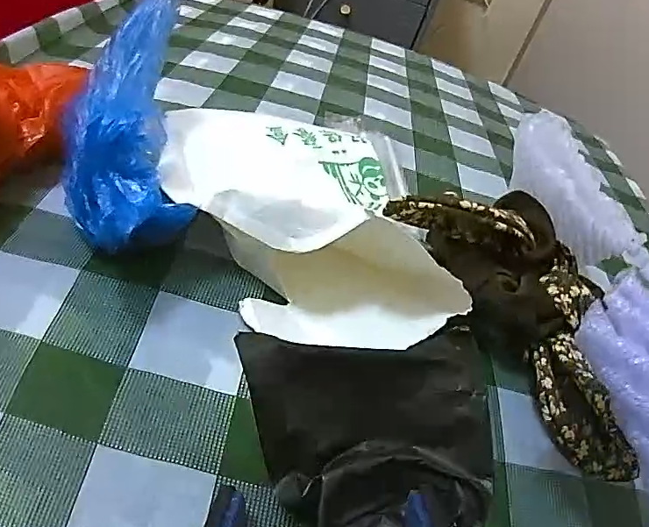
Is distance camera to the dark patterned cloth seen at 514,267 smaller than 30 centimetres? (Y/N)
Y

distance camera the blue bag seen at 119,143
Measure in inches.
6.0 inches

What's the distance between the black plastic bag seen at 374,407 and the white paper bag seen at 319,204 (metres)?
0.064 metres

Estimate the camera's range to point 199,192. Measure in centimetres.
17.4 centimetres

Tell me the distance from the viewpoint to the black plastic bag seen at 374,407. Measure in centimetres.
13.0 centimetres

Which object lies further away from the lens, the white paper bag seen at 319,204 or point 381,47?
point 381,47

